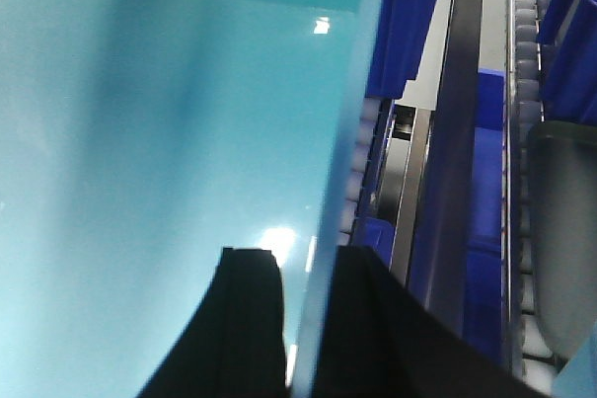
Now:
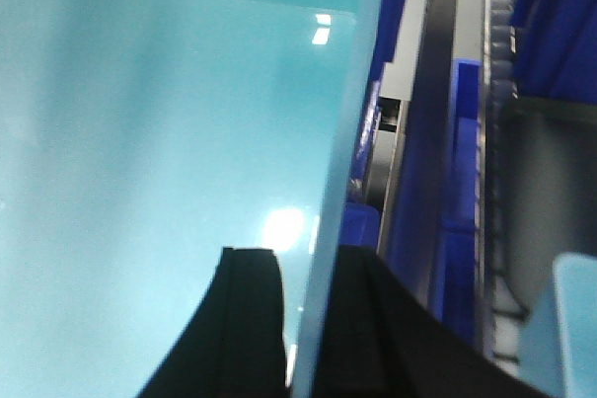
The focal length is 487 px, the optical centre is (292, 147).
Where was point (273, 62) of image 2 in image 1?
[274, 57]
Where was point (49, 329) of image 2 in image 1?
[50, 324]
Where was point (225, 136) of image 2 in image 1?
[225, 132]
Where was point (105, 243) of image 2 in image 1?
[105, 238]
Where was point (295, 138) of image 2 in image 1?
[296, 134]
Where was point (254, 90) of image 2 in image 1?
[254, 85]
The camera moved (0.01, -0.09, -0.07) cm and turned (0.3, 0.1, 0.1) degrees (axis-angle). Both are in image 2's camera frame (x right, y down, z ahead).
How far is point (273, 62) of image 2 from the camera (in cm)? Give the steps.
In image 1: (274, 57)
Lens distortion: small
With the camera's turn undone = (274, 57) rotated by (-0.3, -0.1, -0.1) degrees = (273, 60)
Parallax in y = 60 - 62 = -2 px, too small to triangulate
Estimated depth ≈ 21.2 cm
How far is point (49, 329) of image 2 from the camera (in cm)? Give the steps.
In image 1: (50, 324)
Lens distortion: small
With the camera's turn undone = (50, 324) rotated by (-0.3, -0.1, -0.1) degrees = (49, 327)
Parallax in y = 327 - 329 = -2 px, too small to triangulate
Estimated depth ≈ 19.7 cm
